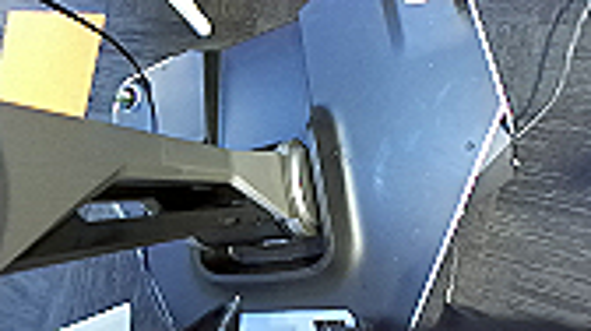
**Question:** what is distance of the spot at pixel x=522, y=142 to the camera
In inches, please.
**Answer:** 23.0 in

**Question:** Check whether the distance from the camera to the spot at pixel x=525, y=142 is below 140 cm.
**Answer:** yep

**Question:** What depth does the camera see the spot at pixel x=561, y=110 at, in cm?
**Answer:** 56.7 cm

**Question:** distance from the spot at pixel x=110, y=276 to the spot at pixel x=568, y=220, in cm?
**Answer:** 116.3 cm

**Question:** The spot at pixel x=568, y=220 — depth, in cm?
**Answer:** 55.0 cm

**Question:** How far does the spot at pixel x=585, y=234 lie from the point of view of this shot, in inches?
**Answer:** 21.2 in

